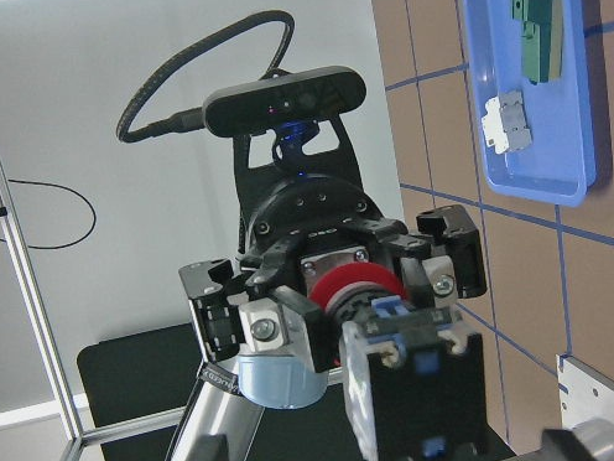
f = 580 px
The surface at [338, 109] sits 12.2 in from the camera.
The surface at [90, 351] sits 87.8 in from the camera.
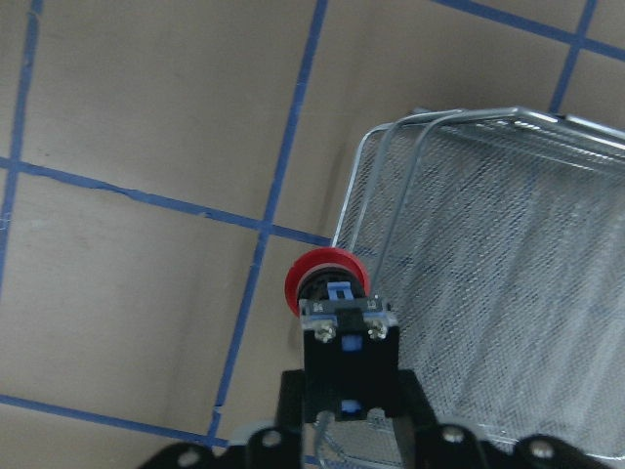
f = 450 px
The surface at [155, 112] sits 16.2 in from the camera.
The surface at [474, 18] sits 15.9 in from the camera.
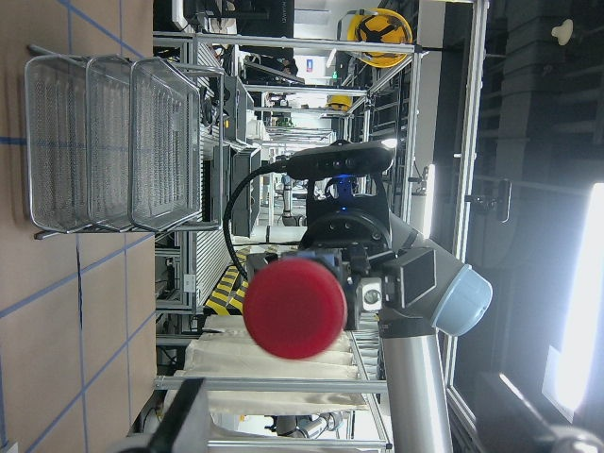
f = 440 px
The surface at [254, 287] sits 9.6 in from the camera.
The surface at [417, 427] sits 20.3 in from the camera.
